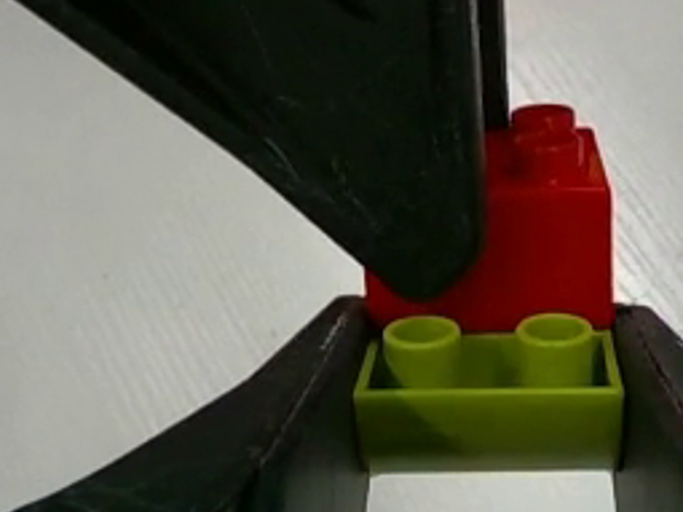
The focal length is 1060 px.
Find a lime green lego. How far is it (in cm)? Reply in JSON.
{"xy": [531, 395], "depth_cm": 12.1}
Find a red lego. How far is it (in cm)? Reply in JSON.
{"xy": [542, 261], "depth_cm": 13.3}
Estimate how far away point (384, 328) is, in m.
0.137
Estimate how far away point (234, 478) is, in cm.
8.5
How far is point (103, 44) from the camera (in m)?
0.114
